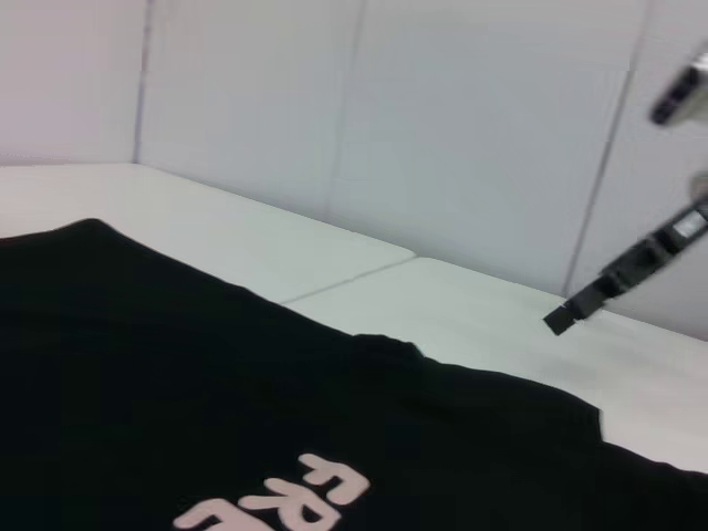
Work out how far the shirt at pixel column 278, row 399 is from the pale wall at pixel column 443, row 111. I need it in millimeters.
about 492mm

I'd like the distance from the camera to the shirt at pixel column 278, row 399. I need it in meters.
about 0.445m

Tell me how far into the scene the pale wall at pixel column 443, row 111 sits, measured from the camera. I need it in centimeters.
about 81.8cm

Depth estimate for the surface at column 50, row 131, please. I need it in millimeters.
about 967mm

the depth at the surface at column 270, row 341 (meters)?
about 0.527m

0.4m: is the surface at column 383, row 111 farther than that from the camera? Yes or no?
yes

